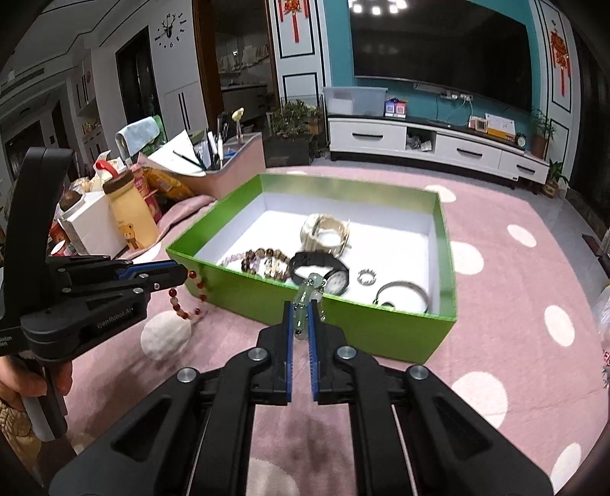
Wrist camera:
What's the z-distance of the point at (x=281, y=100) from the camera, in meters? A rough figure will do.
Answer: 1.89 m
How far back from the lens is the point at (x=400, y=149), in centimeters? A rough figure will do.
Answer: 159 cm
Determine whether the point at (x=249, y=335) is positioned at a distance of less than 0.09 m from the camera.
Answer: no
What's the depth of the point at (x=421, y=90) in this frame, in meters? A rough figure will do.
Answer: 1.45 m
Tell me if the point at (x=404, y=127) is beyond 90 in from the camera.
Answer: no
